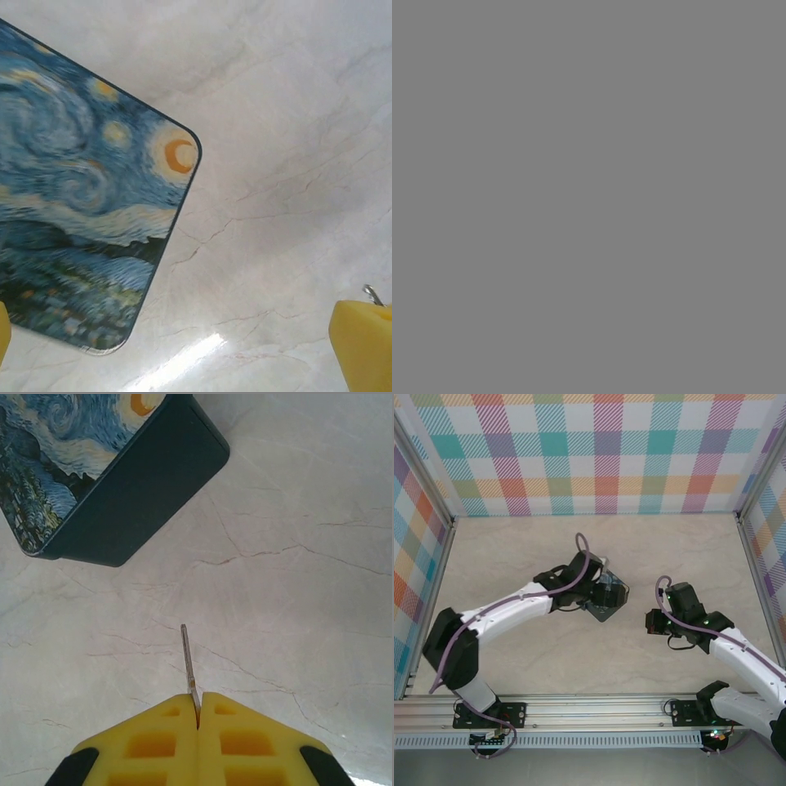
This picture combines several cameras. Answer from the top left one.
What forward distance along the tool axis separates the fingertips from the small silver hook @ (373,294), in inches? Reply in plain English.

The along-axis distance from the fingertips to the small silver hook @ (373,294) works out to 7in.

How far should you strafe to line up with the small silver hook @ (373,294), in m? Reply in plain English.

The left-right offset of the small silver hook @ (373,294) with respect to the end effector is 0.21m to the right.

